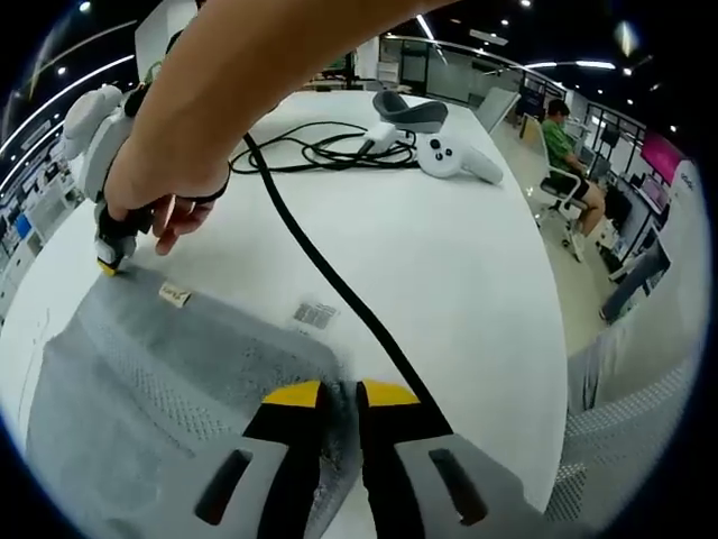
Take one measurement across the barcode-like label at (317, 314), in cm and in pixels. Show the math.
True span ≈ 2.4 cm
Endpoints: (297, 307), (330, 320)
Apparent span = √((330 − 297)² + (320 − 307)²) = 35 px
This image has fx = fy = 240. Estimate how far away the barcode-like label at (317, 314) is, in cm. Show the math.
Depth = focal length × true span ÷ apparent span = 240 × 2.4 ÷ 35 = 16.5 cm
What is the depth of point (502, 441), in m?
0.093
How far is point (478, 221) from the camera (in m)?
0.228
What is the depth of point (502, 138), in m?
3.280
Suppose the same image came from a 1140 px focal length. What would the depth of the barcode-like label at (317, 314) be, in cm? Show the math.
Depth = focal length × true span ÷ apparent span = 1140 × 2.4 ÷ 35 = 78.2 cm
